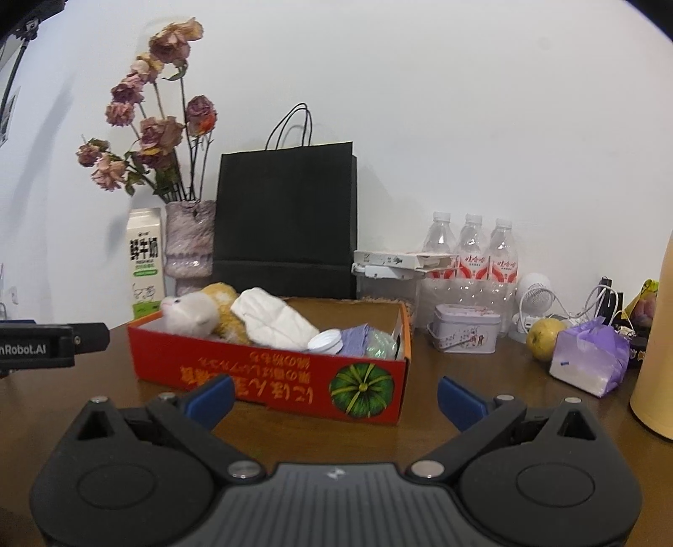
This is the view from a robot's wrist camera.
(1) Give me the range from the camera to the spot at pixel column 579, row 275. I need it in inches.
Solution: Roughly 20.6 inches.
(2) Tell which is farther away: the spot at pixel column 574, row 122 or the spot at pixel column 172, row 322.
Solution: The farther one is the spot at pixel column 574, row 122.
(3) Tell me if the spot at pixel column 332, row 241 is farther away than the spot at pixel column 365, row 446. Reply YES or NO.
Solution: YES
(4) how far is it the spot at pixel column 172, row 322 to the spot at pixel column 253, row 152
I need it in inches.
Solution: My estimate is 13.6 inches.
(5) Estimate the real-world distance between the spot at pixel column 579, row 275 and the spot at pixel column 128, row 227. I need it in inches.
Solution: Just about 36.6 inches.
